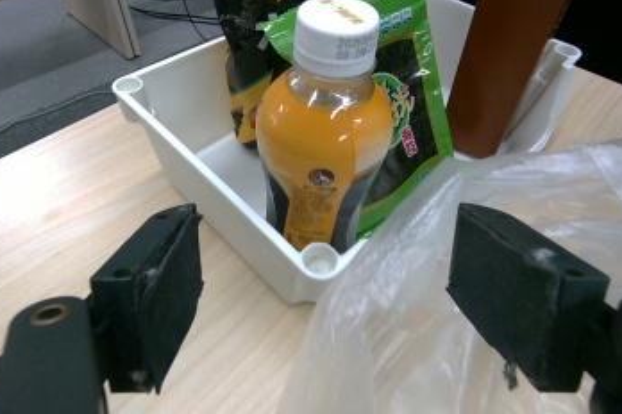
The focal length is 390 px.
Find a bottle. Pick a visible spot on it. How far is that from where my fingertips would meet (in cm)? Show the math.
Where the fingertips would meet: pixel (328, 225), depth ≈ 11.4 cm
Bottle: pixel (322, 145), depth ≈ 15.0 cm
Forward = object depth − fingertip depth = 15.0 − 11.4 = 3.6 cm
Right of the fingertips ≈ 0.1 cm
Down from the fingertips ≈ -2.9 cm
Distance = √(forward² + right² + down²) = √(3.6² + 0.1² + (-2.9)²) = 4.6 cm
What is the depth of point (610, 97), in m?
0.400
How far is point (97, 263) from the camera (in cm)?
25.7
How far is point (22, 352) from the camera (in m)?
0.055
